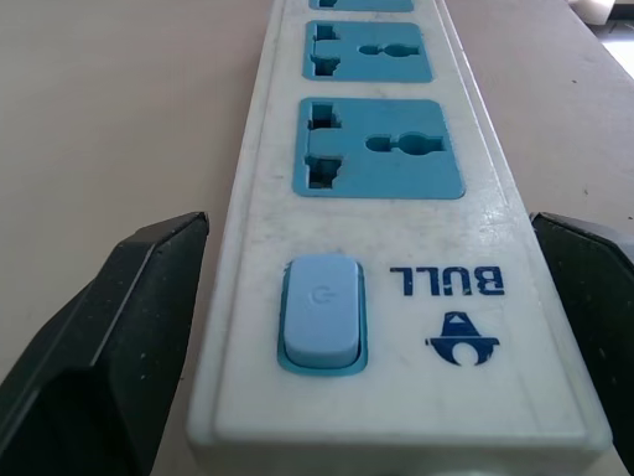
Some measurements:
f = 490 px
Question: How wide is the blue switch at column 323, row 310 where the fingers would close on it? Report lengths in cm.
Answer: about 1.2 centimeters

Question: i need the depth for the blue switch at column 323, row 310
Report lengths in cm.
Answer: about 7.1 centimeters

